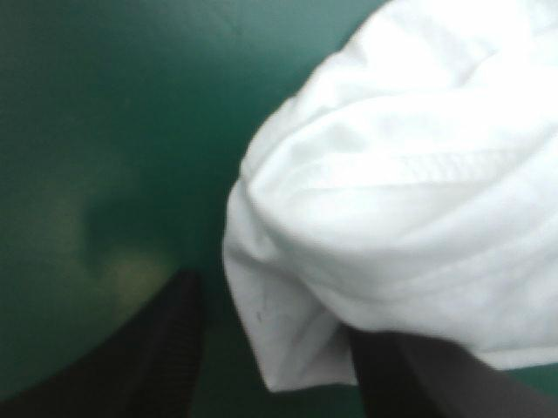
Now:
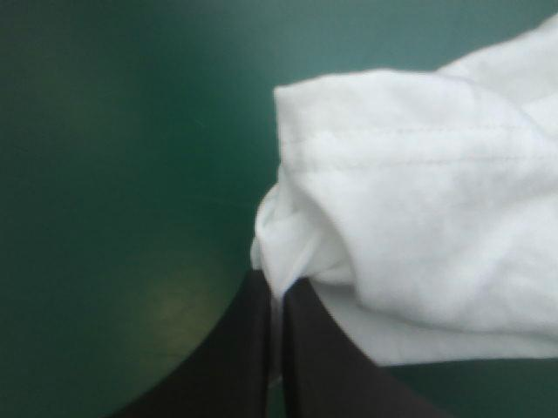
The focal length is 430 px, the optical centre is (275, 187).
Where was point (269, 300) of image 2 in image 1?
on the gripper
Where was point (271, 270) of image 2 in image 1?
moved
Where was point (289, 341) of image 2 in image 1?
on the gripper
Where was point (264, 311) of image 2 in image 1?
on the gripper
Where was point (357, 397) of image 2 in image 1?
on the gripper
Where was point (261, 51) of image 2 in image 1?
out of view
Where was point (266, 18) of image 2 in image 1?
out of view
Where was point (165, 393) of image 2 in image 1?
on the gripper
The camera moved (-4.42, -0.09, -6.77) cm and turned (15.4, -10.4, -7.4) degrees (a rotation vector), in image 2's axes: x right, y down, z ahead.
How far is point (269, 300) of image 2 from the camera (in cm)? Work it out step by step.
Same point in image 1: it moves with the camera, so can't triangulate
Estimated depth ≈ 10.0 cm
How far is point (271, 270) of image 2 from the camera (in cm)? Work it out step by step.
Same point in image 1: it moved, so can't triangulate
Estimated depth ≈ 11.6 cm
